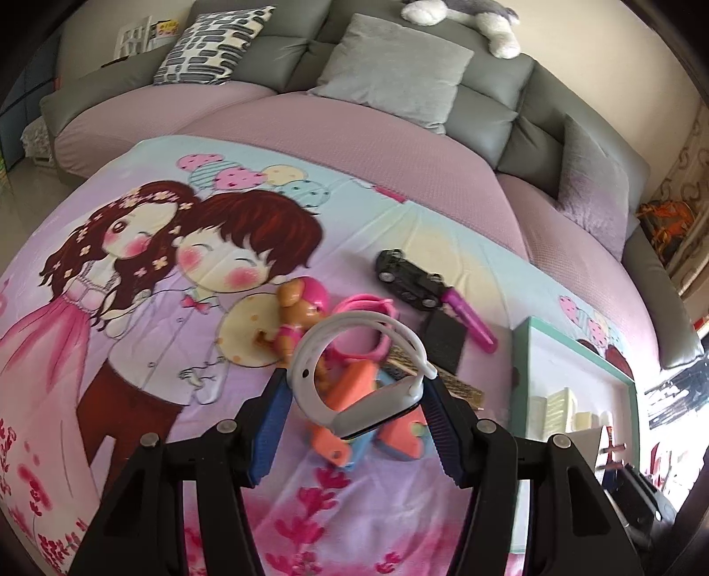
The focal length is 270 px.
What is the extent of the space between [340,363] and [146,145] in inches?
18.39

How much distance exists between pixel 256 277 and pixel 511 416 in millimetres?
258

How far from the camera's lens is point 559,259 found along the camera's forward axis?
1.467ft

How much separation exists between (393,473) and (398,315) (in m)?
0.130

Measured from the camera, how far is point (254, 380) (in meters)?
0.175

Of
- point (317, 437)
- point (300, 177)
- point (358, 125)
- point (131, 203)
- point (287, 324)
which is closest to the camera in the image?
point (317, 437)

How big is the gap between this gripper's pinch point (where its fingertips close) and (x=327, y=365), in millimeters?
58

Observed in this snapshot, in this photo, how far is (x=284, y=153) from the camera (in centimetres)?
38.3

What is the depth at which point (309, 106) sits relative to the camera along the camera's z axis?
523 mm

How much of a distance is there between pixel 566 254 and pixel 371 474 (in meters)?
0.591

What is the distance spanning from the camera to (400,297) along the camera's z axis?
244mm

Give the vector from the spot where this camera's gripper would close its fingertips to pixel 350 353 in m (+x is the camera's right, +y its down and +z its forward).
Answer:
(-0.002, 0.002, 0.074)

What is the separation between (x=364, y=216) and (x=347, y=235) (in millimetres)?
44

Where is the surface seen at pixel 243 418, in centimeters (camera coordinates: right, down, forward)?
(-3.8, 3.9, 8.2)

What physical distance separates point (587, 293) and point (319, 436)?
23.48 inches

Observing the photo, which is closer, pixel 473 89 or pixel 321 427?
pixel 321 427

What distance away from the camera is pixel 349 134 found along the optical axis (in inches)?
18.15

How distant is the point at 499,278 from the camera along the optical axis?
0.310 metres

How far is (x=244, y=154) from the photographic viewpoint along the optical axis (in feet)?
1.069

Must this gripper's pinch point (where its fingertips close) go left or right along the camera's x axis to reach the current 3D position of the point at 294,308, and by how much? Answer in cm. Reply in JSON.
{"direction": "left", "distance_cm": 3.9}

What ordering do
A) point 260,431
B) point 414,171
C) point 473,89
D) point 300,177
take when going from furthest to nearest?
point 473,89, point 414,171, point 300,177, point 260,431

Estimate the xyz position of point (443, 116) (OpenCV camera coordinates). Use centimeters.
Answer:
(26.2, -54.6, 61.9)

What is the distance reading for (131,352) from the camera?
0.153 meters

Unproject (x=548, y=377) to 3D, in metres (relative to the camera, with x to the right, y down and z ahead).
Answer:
(0.217, 0.080, 0.239)

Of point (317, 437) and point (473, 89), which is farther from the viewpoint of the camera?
point (473, 89)

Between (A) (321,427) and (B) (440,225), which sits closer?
(A) (321,427)

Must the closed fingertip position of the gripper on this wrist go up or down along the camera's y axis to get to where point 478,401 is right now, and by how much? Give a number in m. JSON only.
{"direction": "down", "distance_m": 0.035}
